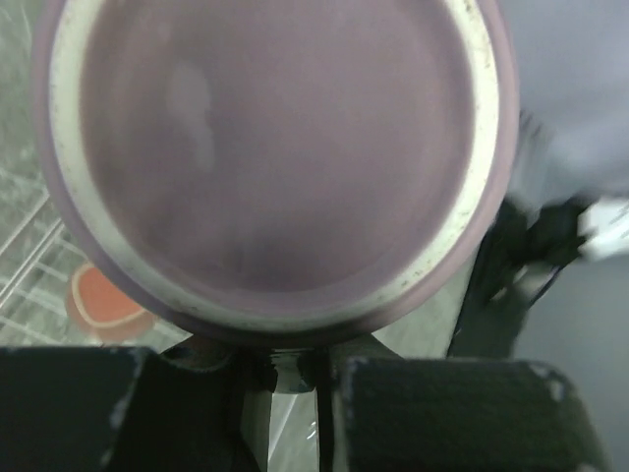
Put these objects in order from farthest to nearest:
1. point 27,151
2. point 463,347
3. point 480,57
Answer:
point 463,347 → point 27,151 → point 480,57

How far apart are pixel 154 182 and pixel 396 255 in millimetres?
49

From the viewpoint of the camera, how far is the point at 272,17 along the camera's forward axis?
0.228ft

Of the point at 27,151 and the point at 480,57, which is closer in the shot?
the point at 480,57

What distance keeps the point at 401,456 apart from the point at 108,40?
7.8 cm

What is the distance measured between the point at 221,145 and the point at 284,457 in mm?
70

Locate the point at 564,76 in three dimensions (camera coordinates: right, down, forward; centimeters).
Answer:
(43.6, -28.1, 65.9)

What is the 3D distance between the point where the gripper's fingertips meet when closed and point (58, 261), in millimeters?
348

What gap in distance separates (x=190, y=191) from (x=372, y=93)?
0.130 ft

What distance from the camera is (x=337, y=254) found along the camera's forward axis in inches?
2.95

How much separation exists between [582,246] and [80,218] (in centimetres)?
58.8

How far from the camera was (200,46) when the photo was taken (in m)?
0.070

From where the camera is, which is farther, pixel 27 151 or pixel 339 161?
pixel 27 151

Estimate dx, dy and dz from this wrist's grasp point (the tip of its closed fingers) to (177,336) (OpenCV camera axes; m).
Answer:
(-0.142, 0.089, 0.269)

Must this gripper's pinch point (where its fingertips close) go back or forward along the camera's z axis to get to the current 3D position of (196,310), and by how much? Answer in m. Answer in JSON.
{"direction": "back", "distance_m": 0.076}

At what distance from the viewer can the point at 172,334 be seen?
1.366 feet

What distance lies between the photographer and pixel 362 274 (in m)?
0.075

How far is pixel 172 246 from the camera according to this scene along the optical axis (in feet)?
0.248

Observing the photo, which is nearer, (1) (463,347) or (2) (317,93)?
(2) (317,93)

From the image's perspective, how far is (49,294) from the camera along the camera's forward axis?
0.379m

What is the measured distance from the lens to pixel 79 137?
7.0cm

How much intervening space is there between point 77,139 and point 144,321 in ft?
0.821

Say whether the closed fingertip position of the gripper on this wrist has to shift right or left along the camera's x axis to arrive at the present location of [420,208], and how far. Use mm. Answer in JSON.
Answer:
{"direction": "right", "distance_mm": 26}

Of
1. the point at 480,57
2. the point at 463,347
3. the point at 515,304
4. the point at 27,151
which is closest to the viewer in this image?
the point at 480,57

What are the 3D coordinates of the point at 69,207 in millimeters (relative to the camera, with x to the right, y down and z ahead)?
(-45, -6, 71)

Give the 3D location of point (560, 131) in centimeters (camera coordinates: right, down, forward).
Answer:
(49.0, -21.2, 75.3)

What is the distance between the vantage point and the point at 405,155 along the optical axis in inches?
2.88
